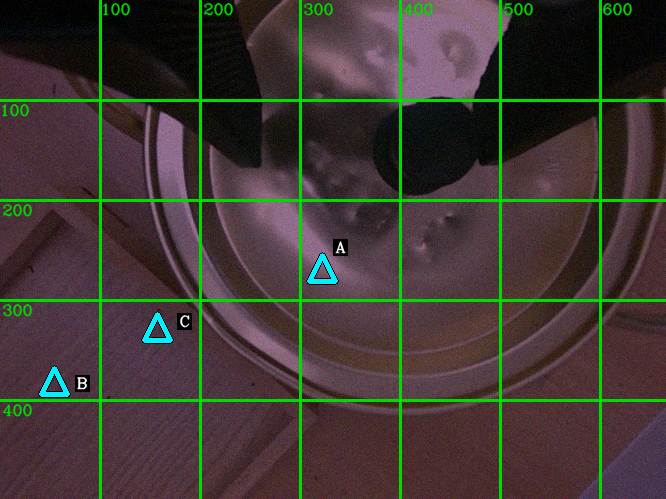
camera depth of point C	19.9 cm
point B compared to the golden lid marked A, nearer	The golden lid marked A
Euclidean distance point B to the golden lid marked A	15.9 cm
